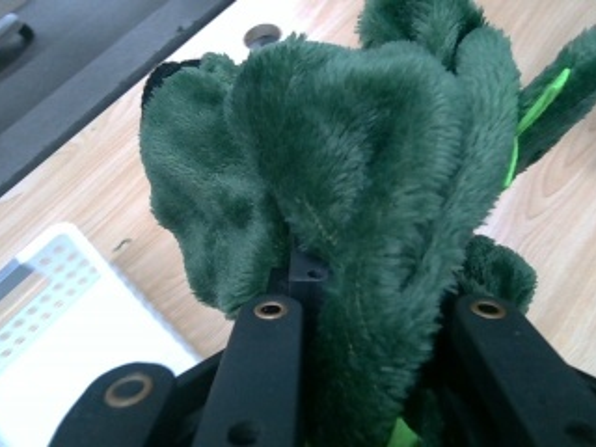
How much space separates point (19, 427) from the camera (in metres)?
0.34

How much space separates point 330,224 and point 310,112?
0.02m

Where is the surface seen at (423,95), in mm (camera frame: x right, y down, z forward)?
(22, -22, 70)

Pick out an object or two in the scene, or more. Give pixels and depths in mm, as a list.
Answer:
- basket [32,336]: 370 mm
- toy [358,176]: 77 mm

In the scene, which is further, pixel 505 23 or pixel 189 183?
pixel 505 23

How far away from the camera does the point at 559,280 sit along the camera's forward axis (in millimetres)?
315

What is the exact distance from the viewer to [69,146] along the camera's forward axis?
0.49m

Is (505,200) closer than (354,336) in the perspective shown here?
No

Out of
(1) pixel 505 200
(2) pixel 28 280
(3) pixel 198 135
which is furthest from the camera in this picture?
(2) pixel 28 280

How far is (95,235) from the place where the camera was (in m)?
0.42

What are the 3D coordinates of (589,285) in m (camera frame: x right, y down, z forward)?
(0.231, 0.050, 0.309)

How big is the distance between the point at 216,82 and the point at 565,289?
12.62 inches

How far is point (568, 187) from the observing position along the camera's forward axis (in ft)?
1.14

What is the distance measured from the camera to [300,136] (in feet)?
0.27

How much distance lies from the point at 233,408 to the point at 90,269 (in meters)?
0.37

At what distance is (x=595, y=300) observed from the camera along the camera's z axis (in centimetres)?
30.4

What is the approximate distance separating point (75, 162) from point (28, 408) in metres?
0.26

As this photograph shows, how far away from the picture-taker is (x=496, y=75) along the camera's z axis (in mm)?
75
